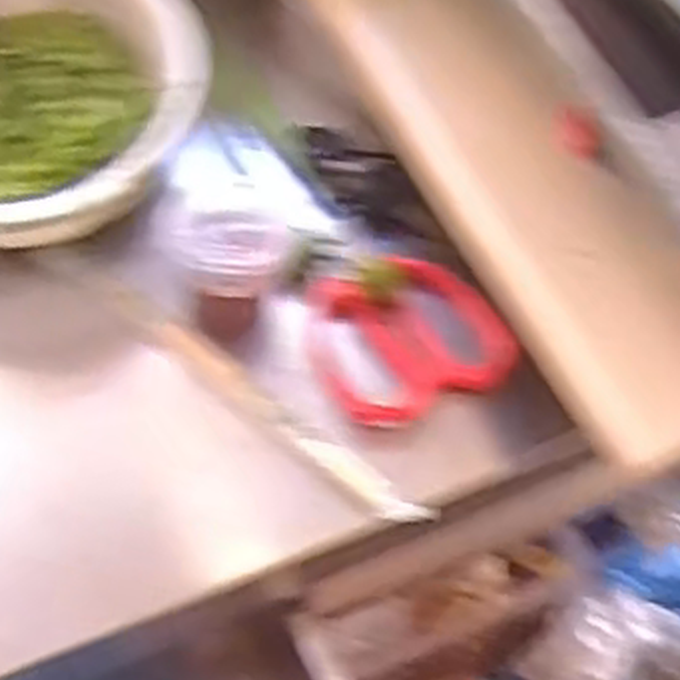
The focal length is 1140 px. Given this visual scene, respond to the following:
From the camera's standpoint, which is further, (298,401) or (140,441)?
(140,441)

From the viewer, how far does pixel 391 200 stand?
2.165ft

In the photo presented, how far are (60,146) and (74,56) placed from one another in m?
0.06

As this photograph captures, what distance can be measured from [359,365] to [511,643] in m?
0.66

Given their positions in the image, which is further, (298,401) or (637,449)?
(298,401)

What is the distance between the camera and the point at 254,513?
0.89 metres

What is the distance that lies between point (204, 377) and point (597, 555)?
1.938ft

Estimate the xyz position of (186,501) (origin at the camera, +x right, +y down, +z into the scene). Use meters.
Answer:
(-0.120, 0.126, 0.877)

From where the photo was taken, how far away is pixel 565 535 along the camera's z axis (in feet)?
3.41

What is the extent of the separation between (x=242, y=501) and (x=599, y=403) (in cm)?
40.5

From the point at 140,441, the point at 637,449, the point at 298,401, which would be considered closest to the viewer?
the point at 637,449

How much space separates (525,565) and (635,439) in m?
0.50

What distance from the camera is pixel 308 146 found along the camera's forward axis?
0.67 m

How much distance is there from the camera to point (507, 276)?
0.57 m

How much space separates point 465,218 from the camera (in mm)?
591

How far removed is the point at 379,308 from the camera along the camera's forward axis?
0.61 meters

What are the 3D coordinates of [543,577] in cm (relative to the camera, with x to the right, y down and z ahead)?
(18.4, 21.7, 104.6)

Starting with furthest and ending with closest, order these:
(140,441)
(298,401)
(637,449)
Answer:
1. (140,441)
2. (298,401)
3. (637,449)

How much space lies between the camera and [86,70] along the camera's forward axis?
2.208 feet

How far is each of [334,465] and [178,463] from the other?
32.3 cm

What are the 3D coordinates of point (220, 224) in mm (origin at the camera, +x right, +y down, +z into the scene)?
(-59, -55, 562)

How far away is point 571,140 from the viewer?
60.6 cm

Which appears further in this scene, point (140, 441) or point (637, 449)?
point (140, 441)
